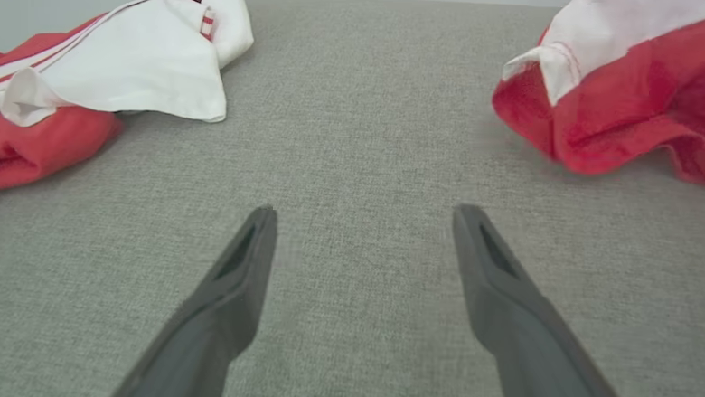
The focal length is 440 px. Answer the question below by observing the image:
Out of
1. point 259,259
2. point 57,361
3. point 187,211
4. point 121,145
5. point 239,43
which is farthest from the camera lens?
point 239,43

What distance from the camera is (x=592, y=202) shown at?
19.7 cm

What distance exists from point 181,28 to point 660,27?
0.881 feet

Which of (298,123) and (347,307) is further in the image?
(298,123)

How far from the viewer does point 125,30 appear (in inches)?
11.18

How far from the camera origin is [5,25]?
2.427 feet

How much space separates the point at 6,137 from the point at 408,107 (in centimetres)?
21.1

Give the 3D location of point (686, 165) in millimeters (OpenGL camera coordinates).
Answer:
(156, 15, -200)

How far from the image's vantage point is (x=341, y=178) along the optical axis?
0.711 feet

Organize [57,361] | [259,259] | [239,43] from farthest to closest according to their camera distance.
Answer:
[239,43], [57,361], [259,259]

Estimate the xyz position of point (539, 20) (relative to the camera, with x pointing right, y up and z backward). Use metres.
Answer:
(0.149, 0.142, -0.348)

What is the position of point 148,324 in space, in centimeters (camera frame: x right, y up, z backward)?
(-8.0, -5.0, -17.3)

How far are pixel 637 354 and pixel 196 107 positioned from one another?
0.24 m

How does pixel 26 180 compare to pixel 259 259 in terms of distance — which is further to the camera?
pixel 26 180

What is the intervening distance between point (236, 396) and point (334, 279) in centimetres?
5.6

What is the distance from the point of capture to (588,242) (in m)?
0.18

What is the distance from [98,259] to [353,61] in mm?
196

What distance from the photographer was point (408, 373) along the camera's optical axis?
6.10 inches

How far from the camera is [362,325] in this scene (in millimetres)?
167

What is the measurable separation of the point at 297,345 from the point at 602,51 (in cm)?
18.8

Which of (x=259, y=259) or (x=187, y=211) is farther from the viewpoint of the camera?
(x=187, y=211)

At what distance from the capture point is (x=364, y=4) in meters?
0.38

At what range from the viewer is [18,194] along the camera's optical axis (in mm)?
227
